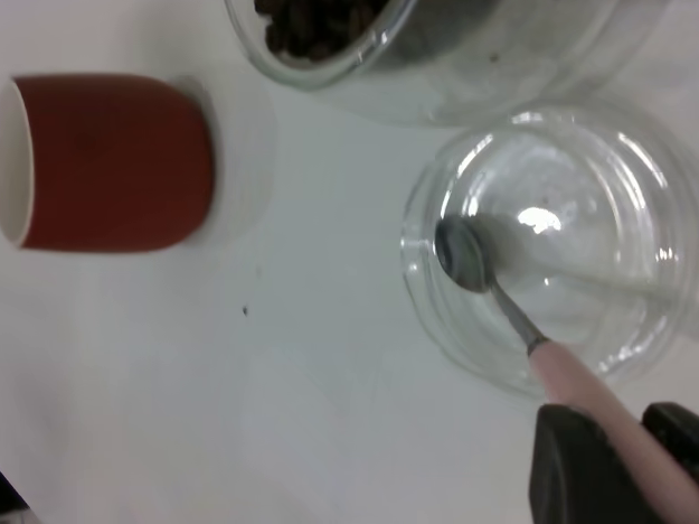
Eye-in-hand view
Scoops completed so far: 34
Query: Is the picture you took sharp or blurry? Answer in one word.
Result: Blurry
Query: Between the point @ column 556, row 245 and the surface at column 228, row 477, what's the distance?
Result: About 240 mm
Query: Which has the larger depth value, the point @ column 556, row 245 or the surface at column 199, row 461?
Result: The surface at column 199, row 461
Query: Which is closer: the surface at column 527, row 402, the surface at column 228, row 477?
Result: The surface at column 527, row 402
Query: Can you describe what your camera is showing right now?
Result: A gripper holds a pink-handled spoon over a clear glass dish on a white surface, with a red cup lying on its side and a glass container of dark brown beans nearby.
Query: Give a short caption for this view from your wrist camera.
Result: Gripper holding a spoon over a glass dish
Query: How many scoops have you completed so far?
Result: I have completed 34 scoops so far.
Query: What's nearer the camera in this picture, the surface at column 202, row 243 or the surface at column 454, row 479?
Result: The surface at column 454, row 479
